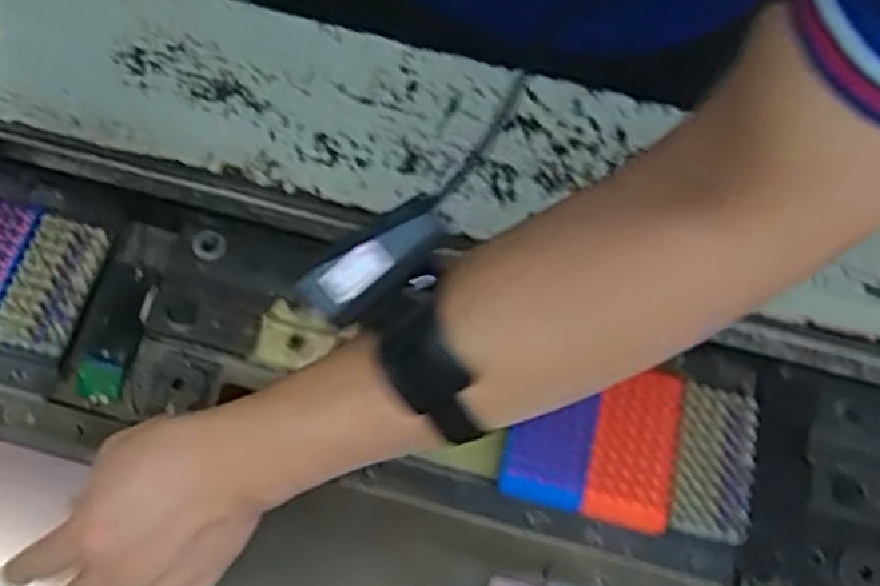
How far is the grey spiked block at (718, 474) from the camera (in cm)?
51.6
